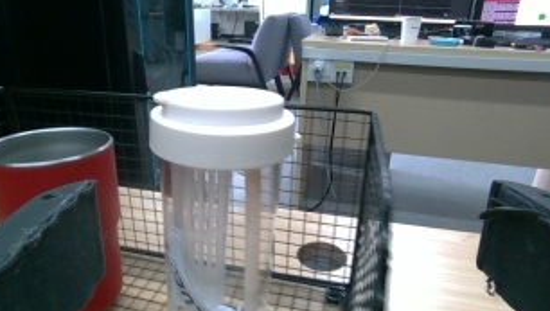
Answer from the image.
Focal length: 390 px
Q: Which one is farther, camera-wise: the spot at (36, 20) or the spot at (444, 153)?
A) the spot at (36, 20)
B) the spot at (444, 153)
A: B)
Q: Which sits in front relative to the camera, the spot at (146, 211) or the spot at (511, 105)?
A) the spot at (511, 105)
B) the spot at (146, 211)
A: B)
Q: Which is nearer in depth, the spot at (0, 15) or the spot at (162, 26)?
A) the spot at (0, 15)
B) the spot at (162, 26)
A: A)
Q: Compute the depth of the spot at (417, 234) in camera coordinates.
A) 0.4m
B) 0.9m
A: A)
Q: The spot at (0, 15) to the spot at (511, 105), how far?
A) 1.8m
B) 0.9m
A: A)
